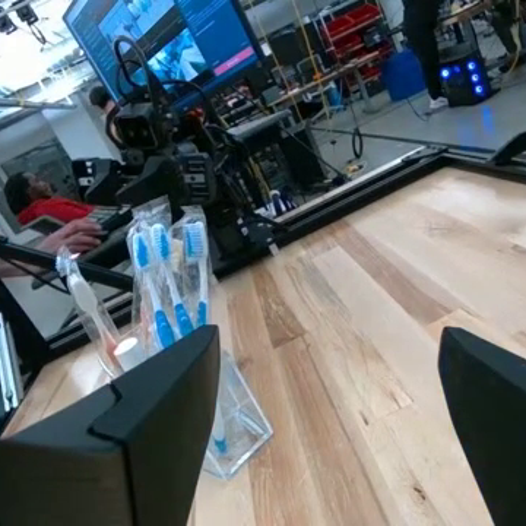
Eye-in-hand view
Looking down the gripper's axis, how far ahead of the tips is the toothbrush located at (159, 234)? ~0.261 m
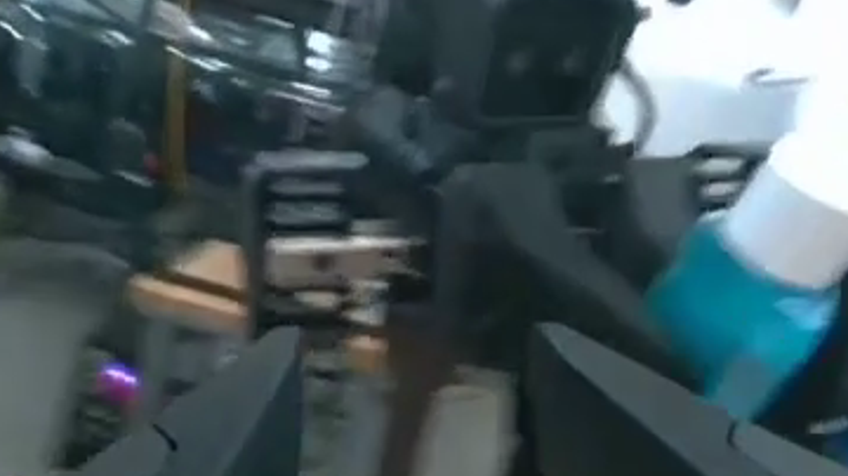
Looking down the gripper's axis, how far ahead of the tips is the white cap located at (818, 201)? ~0.045 m
